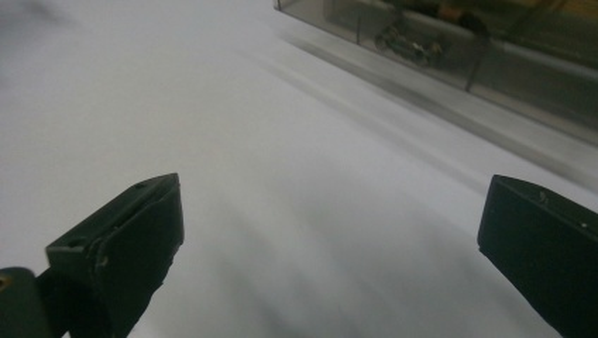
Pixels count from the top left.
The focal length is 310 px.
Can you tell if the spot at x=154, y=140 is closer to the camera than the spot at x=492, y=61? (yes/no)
no
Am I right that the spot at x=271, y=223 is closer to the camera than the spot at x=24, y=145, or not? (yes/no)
yes
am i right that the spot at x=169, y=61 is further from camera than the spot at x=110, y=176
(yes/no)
yes
